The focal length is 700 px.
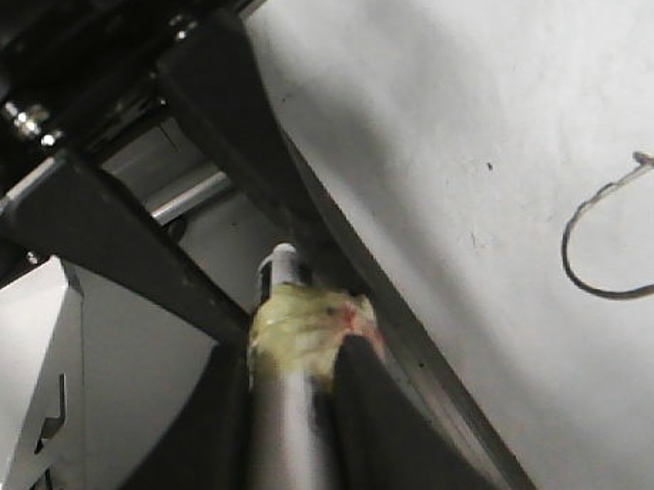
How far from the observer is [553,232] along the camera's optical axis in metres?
0.23

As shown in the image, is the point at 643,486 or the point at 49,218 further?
the point at 643,486

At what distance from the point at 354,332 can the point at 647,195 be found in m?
0.13

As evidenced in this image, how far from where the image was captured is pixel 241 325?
0.533 feet

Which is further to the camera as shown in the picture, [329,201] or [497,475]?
[329,201]

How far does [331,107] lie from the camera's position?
1.064 ft

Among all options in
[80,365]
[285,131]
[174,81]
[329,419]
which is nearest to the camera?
[329,419]

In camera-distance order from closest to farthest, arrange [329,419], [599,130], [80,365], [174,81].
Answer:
[329,419] → [174,81] → [599,130] → [80,365]

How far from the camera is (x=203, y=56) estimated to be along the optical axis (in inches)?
5.98

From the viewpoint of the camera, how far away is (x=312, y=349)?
112mm

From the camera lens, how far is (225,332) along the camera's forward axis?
0.530 ft

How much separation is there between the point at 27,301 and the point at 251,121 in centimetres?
40.4

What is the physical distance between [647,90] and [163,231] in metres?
0.14

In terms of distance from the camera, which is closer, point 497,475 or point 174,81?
point 174,81

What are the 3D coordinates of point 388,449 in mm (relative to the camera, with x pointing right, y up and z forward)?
(7, -23, 82)

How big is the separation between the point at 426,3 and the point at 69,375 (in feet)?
1.28

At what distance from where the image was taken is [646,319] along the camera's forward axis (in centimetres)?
21.4

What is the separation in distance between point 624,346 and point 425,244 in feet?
0.29

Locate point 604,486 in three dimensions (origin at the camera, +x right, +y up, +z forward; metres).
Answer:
(0.088, -0.076, 0.233)

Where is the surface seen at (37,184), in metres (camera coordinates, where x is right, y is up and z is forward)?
(-0.064, 0.013, 0.151)

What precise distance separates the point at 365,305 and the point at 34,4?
3.50 inches

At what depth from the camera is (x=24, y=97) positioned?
14.8 centimetres

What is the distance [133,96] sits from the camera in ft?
0.55
